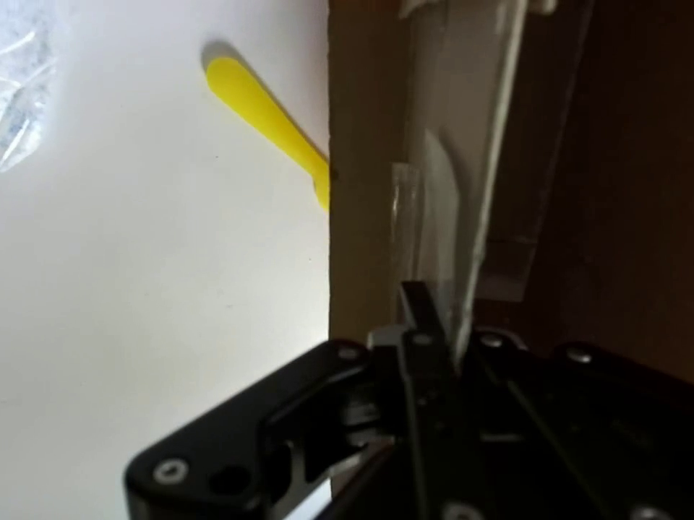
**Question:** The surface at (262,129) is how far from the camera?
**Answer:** 32.0 cm

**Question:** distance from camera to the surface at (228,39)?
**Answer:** 29.1 cm

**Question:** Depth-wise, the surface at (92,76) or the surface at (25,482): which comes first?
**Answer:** The surface at (92,76)

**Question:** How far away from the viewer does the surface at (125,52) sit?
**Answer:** 28.5 cm

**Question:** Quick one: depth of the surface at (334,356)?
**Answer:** 11.8 cm

